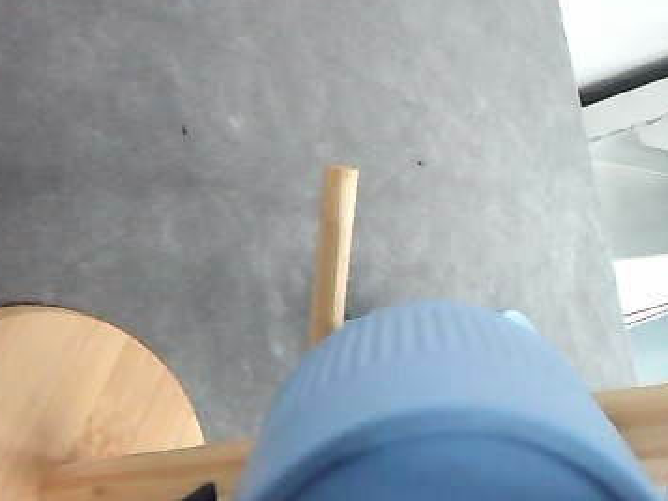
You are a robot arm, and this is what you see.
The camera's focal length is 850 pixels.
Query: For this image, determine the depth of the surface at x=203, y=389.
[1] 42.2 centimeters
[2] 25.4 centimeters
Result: 1
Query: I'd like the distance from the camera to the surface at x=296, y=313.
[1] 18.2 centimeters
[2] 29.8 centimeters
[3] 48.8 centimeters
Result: 3
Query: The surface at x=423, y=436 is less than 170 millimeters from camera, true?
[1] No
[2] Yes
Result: 2
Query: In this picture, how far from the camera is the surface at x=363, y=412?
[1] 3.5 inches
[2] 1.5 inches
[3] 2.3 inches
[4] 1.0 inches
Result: 1
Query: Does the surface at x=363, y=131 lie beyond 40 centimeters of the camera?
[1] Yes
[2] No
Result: 1
